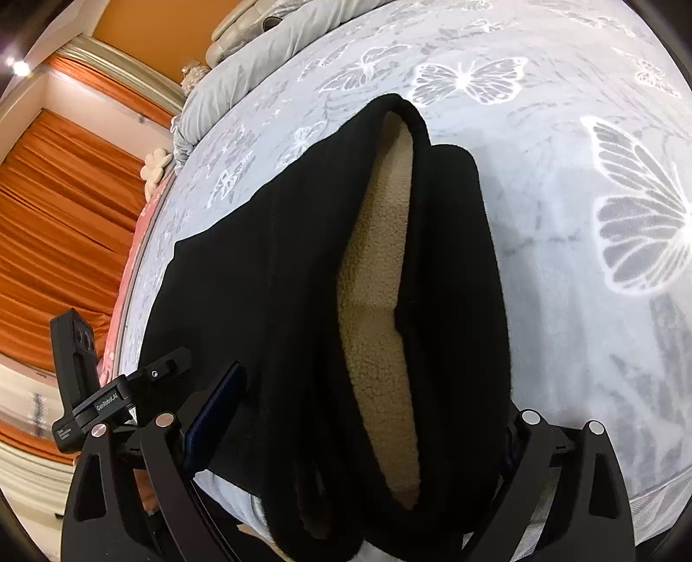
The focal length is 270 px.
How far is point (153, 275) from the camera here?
1.781 ft

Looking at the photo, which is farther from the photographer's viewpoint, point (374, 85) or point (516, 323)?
point (374, 85)

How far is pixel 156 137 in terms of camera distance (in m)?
1.56

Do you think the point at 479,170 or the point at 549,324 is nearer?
the point at 549,324

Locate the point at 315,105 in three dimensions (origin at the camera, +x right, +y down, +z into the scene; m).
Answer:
(-0.041, -0.239, 0.284)

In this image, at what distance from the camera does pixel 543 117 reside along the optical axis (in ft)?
0.34

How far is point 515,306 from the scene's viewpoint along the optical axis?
9.6cm

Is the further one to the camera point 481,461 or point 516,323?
point 516,323

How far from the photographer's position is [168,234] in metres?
0.56

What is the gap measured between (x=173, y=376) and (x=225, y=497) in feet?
0.38

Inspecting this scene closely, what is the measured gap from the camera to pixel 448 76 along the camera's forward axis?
6.38 inches

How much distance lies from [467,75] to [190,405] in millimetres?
276

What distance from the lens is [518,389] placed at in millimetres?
85

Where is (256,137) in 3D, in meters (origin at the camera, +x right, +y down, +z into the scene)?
(-0.151, -0.258, 0.379)

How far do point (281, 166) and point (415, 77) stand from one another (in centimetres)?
17.0

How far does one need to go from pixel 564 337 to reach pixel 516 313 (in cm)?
2.4

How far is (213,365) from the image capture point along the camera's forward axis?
164mm

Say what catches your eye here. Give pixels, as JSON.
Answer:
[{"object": "pants", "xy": [281, 281]}]
